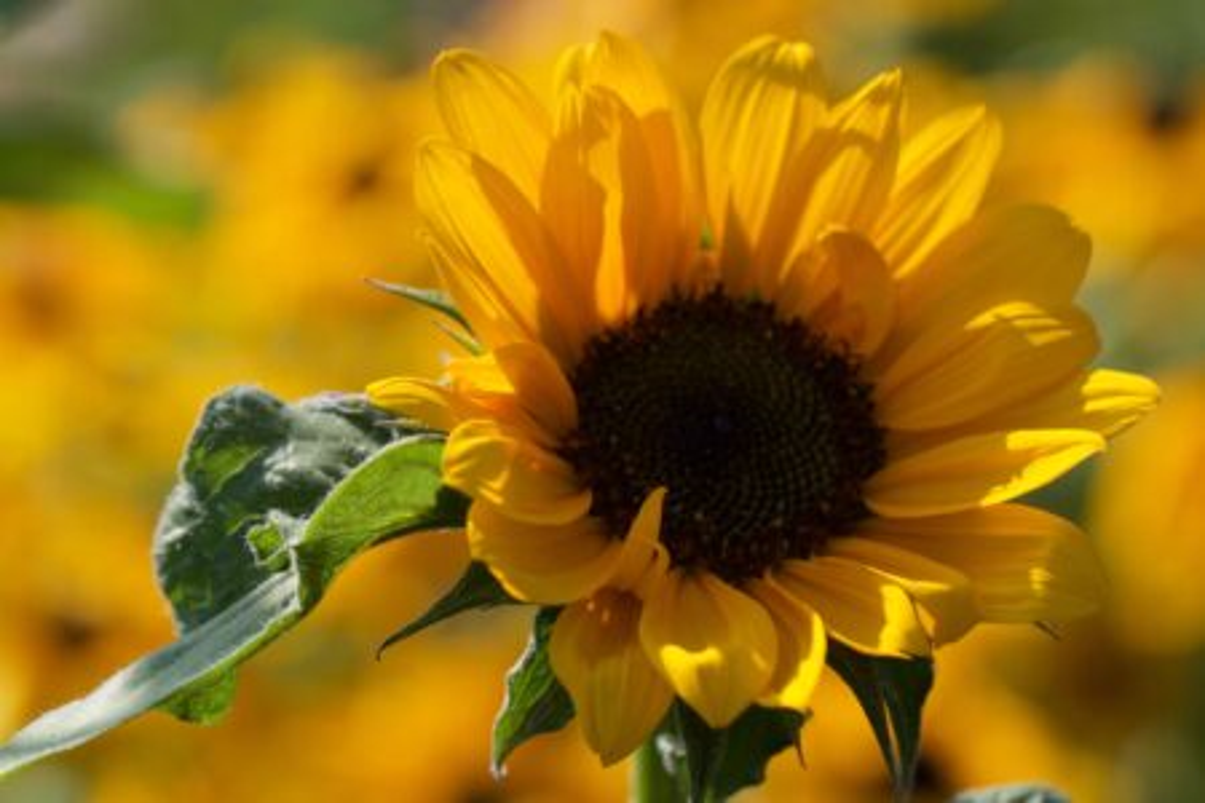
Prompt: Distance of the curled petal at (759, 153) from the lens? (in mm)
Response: 719 mm

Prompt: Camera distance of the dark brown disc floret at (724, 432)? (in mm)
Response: 730 mm

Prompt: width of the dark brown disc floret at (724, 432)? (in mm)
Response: 56 mm

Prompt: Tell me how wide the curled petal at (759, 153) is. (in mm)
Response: 17 mm

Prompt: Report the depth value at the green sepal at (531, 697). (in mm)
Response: 660 mm

